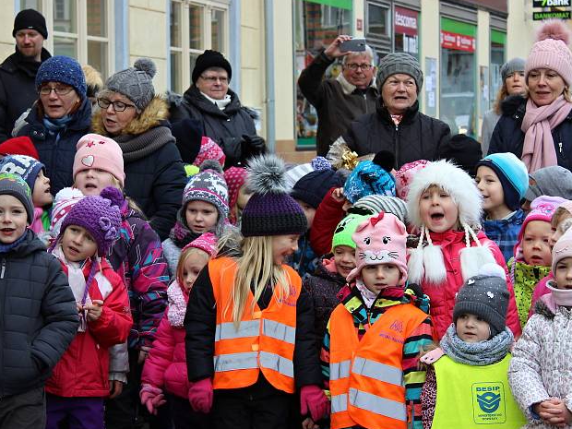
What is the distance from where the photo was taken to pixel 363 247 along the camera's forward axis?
182 inches

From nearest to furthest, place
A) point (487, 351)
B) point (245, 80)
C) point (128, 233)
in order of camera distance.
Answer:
point (487, 351), point (128, 233), point (245, 80)

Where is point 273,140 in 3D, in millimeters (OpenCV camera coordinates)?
(-186, -1103, 15372)

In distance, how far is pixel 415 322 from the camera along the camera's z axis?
4.54 metres

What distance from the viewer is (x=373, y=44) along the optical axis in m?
19.0

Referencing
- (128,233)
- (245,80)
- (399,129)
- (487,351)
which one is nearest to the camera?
(487,351)

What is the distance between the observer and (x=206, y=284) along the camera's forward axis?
4.78m

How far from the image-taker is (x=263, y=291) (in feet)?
15.6

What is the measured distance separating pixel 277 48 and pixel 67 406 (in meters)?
10.9

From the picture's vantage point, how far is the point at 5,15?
398 inches

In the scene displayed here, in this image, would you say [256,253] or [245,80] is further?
[245,80]

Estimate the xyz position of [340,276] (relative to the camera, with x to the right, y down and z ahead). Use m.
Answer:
(0.27, 0.31, 5.12)

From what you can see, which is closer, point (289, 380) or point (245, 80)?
point (289, 380)

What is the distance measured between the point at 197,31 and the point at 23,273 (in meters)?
9.62

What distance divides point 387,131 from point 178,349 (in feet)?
6.86

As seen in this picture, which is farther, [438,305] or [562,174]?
[562,174]

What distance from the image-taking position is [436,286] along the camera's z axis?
4.83 meters

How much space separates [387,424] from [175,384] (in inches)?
45.5

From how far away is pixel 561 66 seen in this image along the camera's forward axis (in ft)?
21.0

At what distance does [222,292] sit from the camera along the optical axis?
4.74m

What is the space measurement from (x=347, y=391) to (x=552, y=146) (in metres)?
2.57

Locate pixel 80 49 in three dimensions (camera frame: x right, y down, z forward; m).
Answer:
(-2.30, -1.85, 11.50)

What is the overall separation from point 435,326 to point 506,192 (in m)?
1.03
